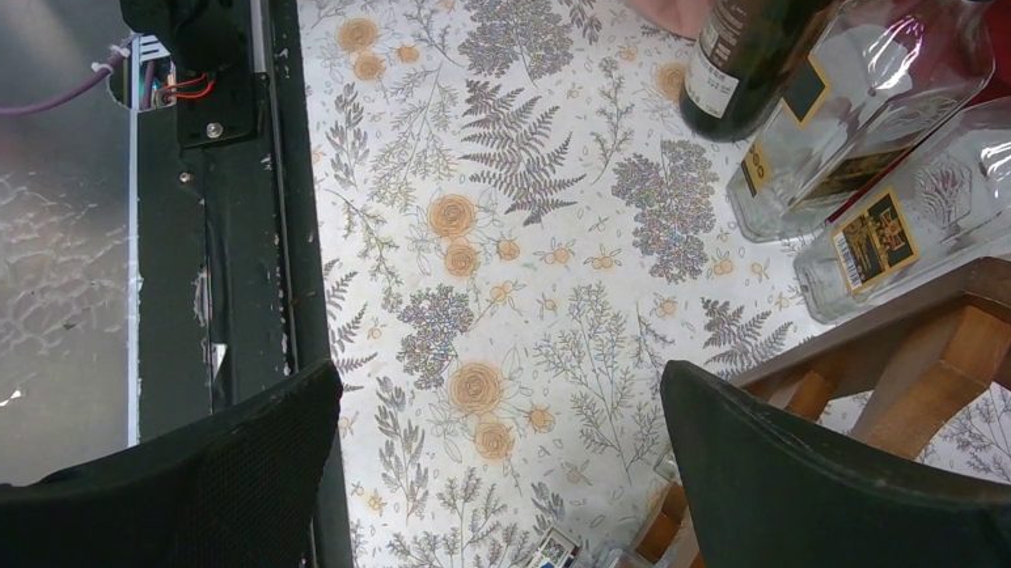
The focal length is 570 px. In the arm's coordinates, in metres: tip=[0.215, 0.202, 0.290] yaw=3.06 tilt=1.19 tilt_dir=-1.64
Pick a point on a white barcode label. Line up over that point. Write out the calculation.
White barcode label: pixel (710, 85)
Going straight down, the gripper lands at: (523, 449)
Error right in the picture ≈ 0.146 m
Error up in the picture ≈ 0.260 m
Picture right, in the arm's axes = (cos(yaw), sin(yaw)) = (cos(3.06), sin(3.06)) = (-0.997, 0.082)
Picture up, in the arm's axes = (-sin(yaw), cos(yaw)) = (-0.082, -0.997)
Move = error right * picture right + error up * picture up = 0.146 * (-0.997, 0.082) + 0.260 * (-0.082, -0.997) = (-0.167, -0.247) m
Target = tip + move = (0.215, 0.202) + (-0.167, -0.247) = (0.048, -0.045) m
Length of the move = sqrt((-0.167)^2 + (-0.247)^2) = 0.298 m
Already lined up (within 0.02 m)? 0.298 >= 0.02, so no
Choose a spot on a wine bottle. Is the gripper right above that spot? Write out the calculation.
Wine bottle: pixel (768, 17)
Going straight down, the gripper lands at: (523, 449)
Error right in the picture ≈ 0.163 m
Error up in the picture ≈ 0.256 m
Picture right, in the arm's axes = (cos(yaw), sin(yaw)) = (cos(3.06), sin(3.06)) = (-0.997, 0.082)
Picture up, in the arm's axes = (-sin(yaw), cos(yaw)) = (-0.082, -0.997)
Move = error right * picture right + error up * picture up = 0.163 * (-0.997, 0.082) + 0.256 * (-0.082, -0.997) = (-0.184, -0.242) m
Target = tip + move = (0.215, 0.202) + (-0.184, -0.242) = (0.031, -0.040) m
Length of the move = sqrt((-0.184)^2 + (-0.242)^2) = 0.304 m
Lined up (within 0.02 m)? 0.304 >= 0.02, so no
